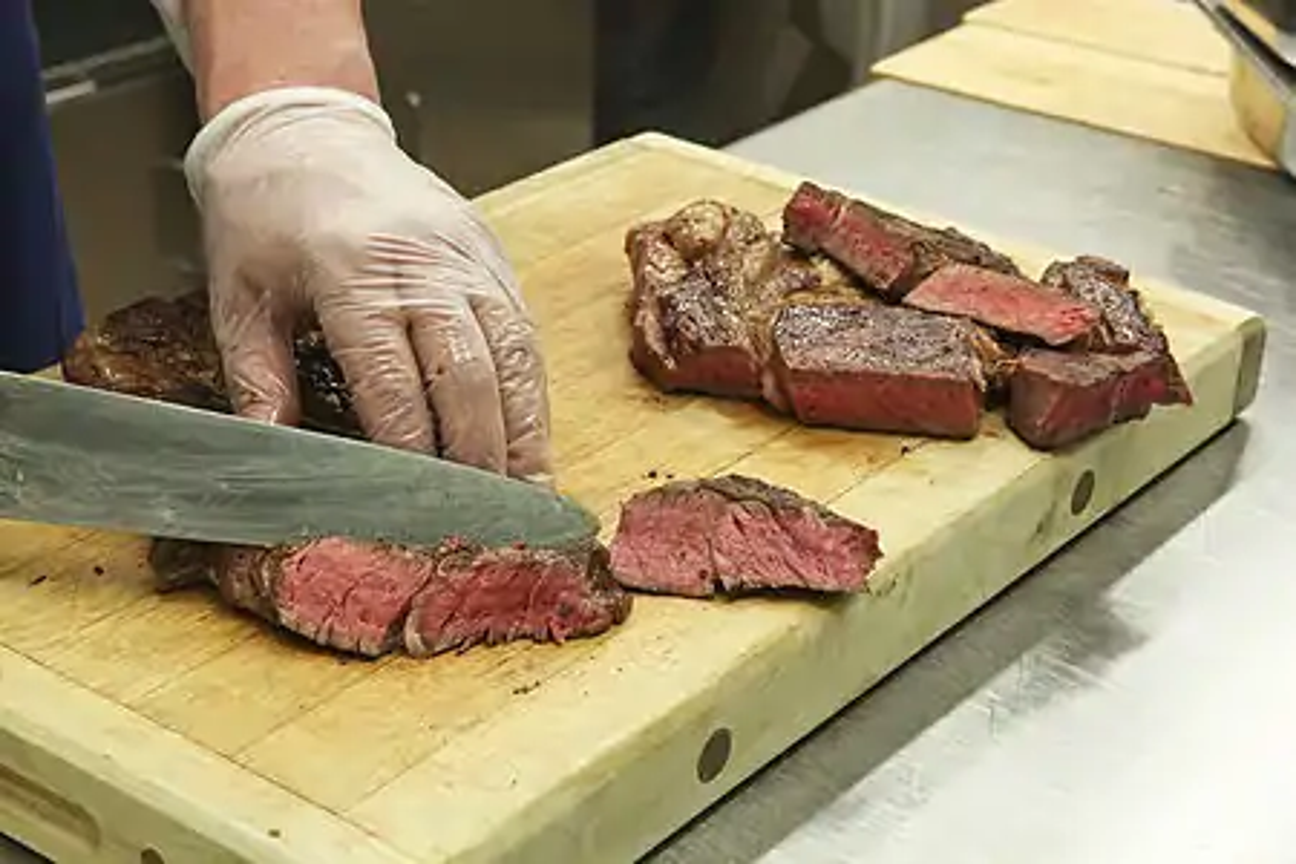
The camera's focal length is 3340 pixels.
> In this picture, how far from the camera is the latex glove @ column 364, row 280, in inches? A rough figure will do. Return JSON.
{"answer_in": 53}
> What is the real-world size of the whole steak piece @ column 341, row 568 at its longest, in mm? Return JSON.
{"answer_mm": 227}
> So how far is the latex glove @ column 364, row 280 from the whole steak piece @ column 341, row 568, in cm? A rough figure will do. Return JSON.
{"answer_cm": 13}
